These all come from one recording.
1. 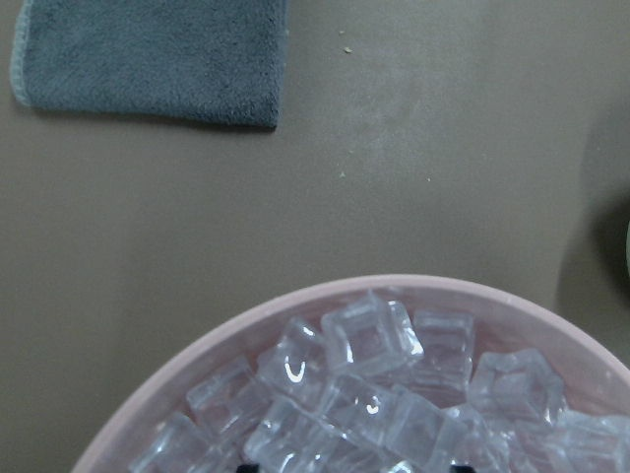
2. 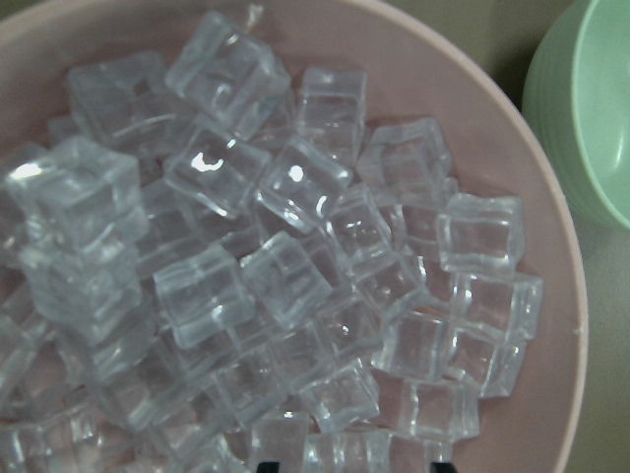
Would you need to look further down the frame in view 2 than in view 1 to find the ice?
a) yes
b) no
b
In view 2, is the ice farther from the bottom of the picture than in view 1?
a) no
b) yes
b
